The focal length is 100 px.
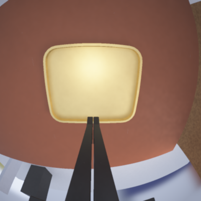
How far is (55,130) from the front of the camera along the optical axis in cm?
30.1

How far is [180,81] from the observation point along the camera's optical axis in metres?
0.263

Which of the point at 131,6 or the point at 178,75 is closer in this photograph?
the point at 131,6

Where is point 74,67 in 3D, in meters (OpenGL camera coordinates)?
(-0.063, 0.081, -0.226)

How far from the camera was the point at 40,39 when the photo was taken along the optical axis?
0.618ft

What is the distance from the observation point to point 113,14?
0.181 metres

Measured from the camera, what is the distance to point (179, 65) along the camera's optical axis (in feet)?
0.792

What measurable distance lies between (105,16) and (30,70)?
248 mm

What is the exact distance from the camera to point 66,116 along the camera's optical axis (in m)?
0.278

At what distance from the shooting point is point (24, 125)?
28.5 centimetres

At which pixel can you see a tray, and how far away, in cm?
(92, 82), 24.5 cm

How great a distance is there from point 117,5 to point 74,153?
0.518m

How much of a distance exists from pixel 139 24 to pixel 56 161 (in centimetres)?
61.9

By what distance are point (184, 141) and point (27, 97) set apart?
0.798m

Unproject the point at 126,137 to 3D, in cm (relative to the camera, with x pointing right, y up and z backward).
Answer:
(9.6, -13.4, -33.4)

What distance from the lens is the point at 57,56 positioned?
0.211 metres

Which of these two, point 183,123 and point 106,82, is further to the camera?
point 183,123

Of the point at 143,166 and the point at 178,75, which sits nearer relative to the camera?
the point at 178,75
